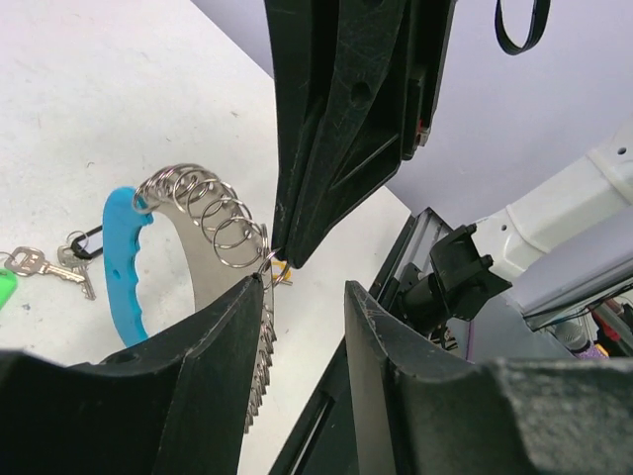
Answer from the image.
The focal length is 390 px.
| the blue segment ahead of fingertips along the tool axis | 6.2cm. |
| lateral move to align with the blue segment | Left by 10.2cm. |
